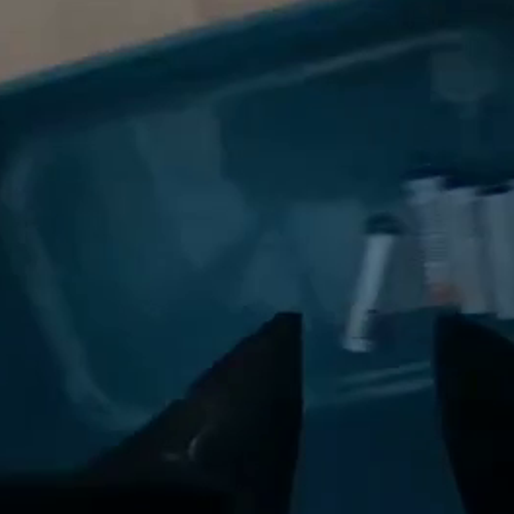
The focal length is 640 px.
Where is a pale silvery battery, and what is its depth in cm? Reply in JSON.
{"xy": [497, 199], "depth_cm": 19.3}
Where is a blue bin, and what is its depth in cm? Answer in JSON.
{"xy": [86, 213], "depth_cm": 21.4}
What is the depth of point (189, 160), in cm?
20.6
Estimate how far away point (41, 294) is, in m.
0.22
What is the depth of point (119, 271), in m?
0.22
